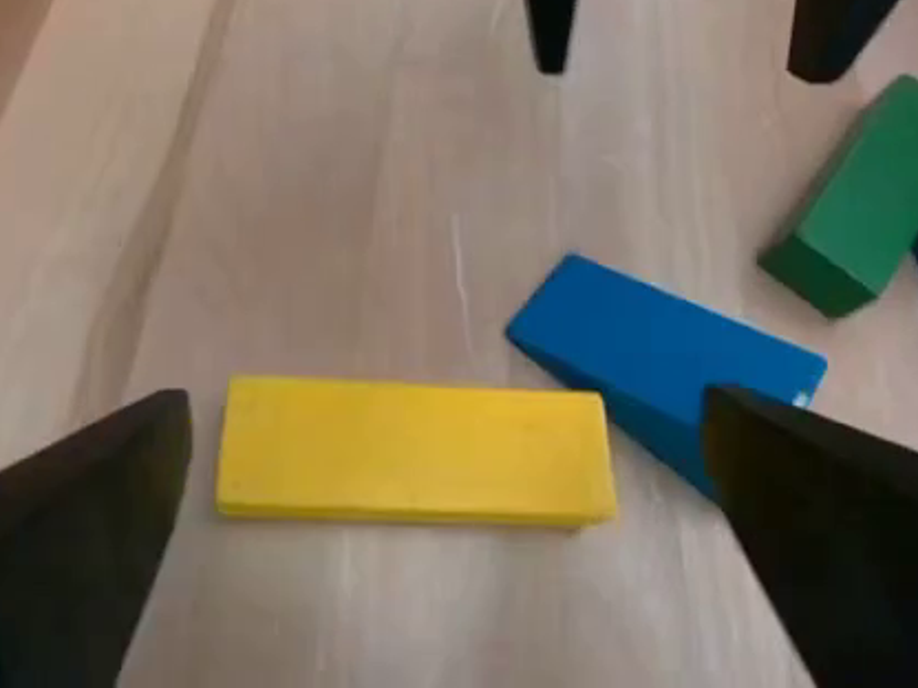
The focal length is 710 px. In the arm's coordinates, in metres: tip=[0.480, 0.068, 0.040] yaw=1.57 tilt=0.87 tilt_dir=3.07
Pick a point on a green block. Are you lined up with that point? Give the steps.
Green block: pixel (841, 248)
Going straight down, the gripper lands at: (416, 464)
Gap right in the picture ≈ 0.104 m
Gap up in the picture ≈ 0.054 m
Picture right, in the arm's axes = (cos(yaw), sin(yaw)) = (cos(1.57), sin(1.57)) = (0.001, 1.000)
Picture up, in the arm's axes = (-sin(yaw), cos(yaw)) = (-1.000, 0.001)
Move = gap right × picture right + gap up × picture up = 0.104 × (0.001, 1.000) + 0.054 × (-1.000, 0.001) = (-0.054, 0.104) m
New position = tip + move = (0.480, 0.068) + (-0.054, 0.104) = (0.426, 0.172) m
Distance to move = √((-0.054)² + 0.104²) = 0.117 m
Lined up (within 0.02 m)? 0.117 ≥ 0.02, so no
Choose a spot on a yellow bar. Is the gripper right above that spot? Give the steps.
Yellow bar: pixel (391, 453)
Going straight down, the gripper lands at: (416, 464)
Gap right in the picture ≈ -0.005 m
Gap up in the picture ≈ 0.002 m
Picture right, in the arm's axes = (cos(yaw), sin(yaw)) = (cos(1.57), sin(1.57)) = (0.001, 1.000)
Picture up, in the arm's axes = (-sin(yaw), cos(yaw)) = (-1.000, 0.001)
Move = gap right × picture right + gap up × picture up = -0.005 × (0.001, 1.000) + 0.002 × (-1.000, 0.001) = (-0.002, -0.005) m
New position = tip + move = (0.480, 0.068) + (-0.002, -0.005) = (0.478, 0.063) m
Distance to move = √((-0.002)² + (-0.005)²) = 0.005 m
Lined up (within 0.02 m)? 0.005 < 0.02, so yes
